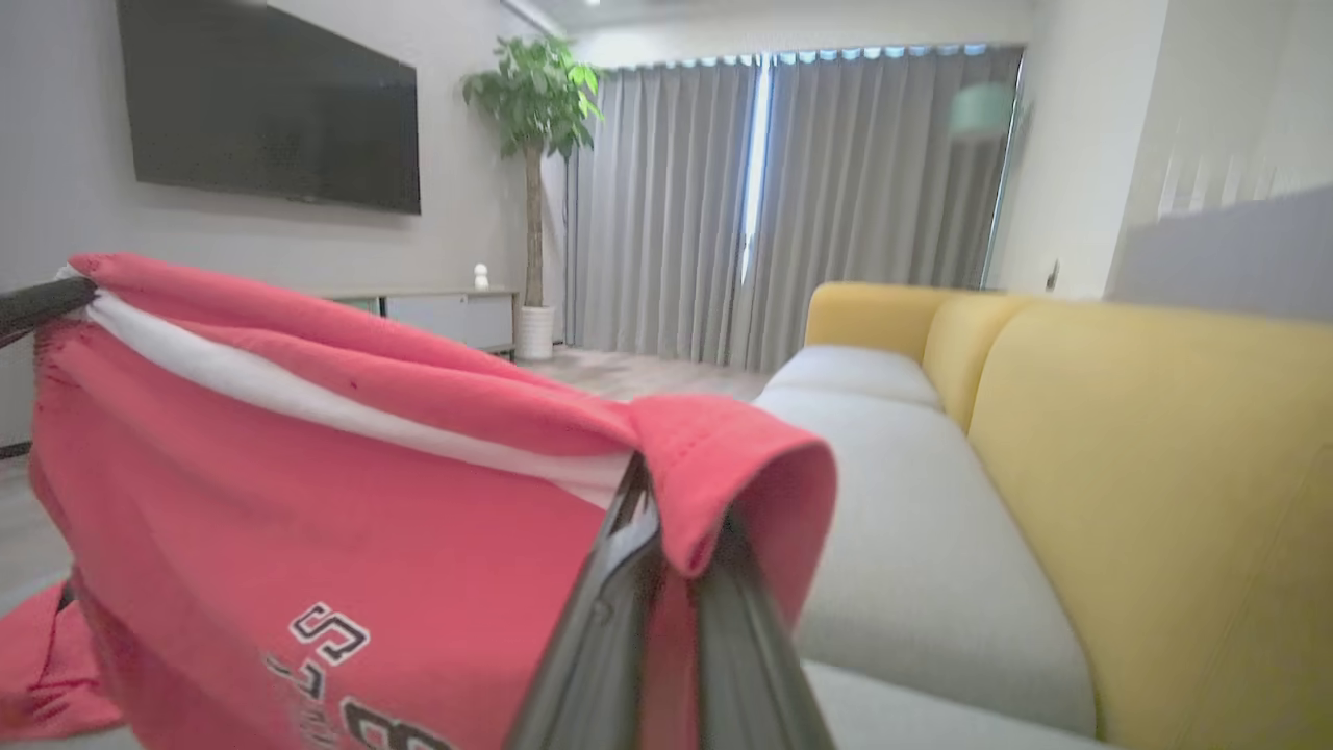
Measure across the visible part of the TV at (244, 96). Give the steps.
Actual span: about 118.4 cm
Endpoints: (126, 83), (417, 116)
Span in pixels = sqrt((417 - 126)^2 + (116 - 83)^2) = 293 px
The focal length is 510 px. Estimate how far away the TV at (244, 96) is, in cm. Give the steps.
Depth = focal length * actual span / span in pixels = 510 * 118.4 / 293 = 206.1 cm
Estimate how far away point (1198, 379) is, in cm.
49.7
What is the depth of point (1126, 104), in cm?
141.0
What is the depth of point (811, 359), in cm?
212.2
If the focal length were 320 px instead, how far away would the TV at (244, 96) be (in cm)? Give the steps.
Depth = focal length * actual span / span in pixels = 320 * 118.4 / 293 = 129.3 cm
